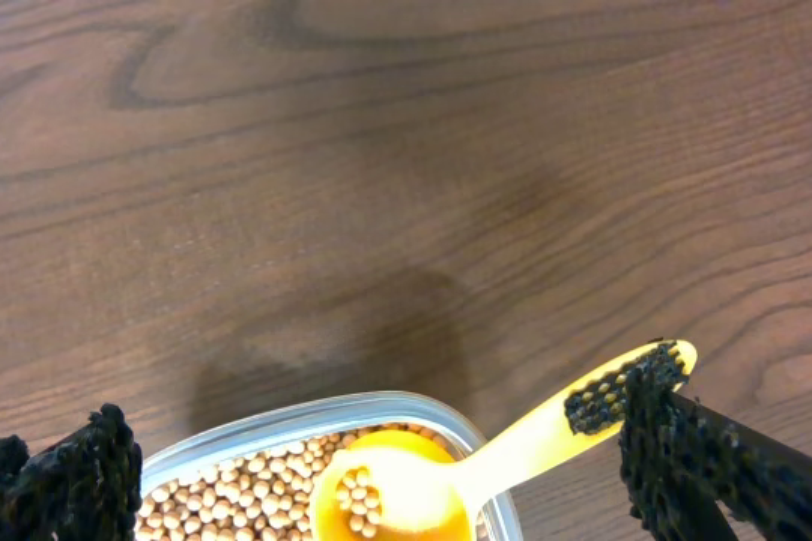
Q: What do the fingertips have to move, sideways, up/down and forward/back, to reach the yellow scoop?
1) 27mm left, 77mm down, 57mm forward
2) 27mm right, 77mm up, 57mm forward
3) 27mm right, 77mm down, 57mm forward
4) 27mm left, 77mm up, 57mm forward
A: 3
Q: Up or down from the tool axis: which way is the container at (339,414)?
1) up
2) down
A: 2
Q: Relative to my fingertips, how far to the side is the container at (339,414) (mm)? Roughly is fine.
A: 9mm left
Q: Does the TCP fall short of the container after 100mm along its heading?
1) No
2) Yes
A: 1
